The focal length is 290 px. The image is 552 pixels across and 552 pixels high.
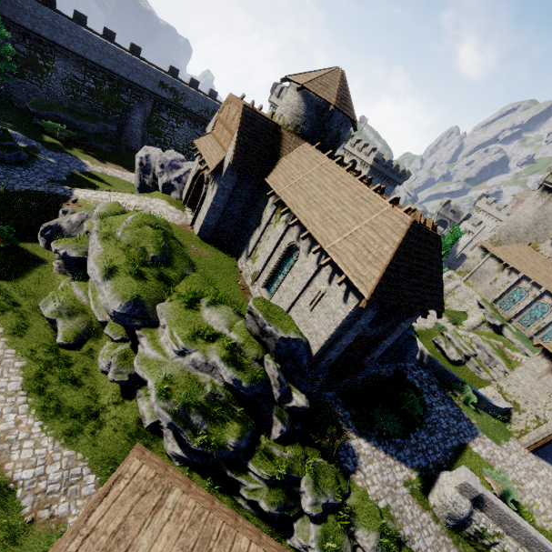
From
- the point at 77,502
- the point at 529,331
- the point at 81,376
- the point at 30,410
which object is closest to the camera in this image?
the point at 77,502

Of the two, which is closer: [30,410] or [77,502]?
[77,502]

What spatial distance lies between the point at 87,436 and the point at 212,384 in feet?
17.9

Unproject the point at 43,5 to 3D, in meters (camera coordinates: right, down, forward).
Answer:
(-24.14, -28.12, 30.34)

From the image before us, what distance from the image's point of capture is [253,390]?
1234 centimetres

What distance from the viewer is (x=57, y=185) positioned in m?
22.2

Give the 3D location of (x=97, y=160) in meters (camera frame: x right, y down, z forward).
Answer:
(-19.74, -12.81, 32.37)

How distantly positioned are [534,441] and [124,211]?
3229cm

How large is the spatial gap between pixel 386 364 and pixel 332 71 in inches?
799

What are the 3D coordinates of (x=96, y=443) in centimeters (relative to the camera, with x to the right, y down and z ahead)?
(-739, 690, 1204)

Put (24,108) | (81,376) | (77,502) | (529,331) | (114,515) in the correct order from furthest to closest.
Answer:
(529,331), (24,108), (81,376), (77,502), (114,515)

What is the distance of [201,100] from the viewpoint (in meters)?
40.6

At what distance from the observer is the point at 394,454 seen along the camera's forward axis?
55.3 feet

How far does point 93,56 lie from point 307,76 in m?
29.4

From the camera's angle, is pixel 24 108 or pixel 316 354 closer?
pixel 316 354

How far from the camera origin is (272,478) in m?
12.3

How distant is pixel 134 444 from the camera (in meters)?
12.6

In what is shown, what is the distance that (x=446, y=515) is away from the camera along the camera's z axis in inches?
615

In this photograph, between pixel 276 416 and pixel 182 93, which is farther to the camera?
pixel 182 93

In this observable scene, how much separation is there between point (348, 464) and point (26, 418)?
14.5 metres

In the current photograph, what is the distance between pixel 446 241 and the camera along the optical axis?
18402mm

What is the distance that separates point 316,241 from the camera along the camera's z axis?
1558cm

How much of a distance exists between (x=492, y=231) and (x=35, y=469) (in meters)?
95.0
